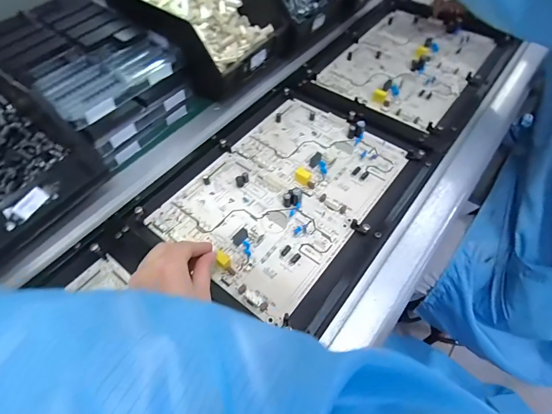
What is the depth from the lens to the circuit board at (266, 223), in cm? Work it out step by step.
Opposite edges: (342, 118), (214, 280)
True size across the line of sight ≈ 25.6 cm
Size in pixels = √((342 - 214)² + (280 - 118)²) = 206 px
Focal length ≈ 330 px
Distance = focal length · true size / size in pixels = 330 · 25.6 / 206 = 41.0 cm
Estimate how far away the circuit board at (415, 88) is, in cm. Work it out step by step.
Opposite edges: (316, 83), (495, 44)
True size across the line of sight ≈ 31.1 cm
Size in pixels = √((495 - 316)² + (83 - 44)²) = 183 px
Distance = focal length · true size / size in pixels = 330 · 31.1 / 183 = 56.1 cm
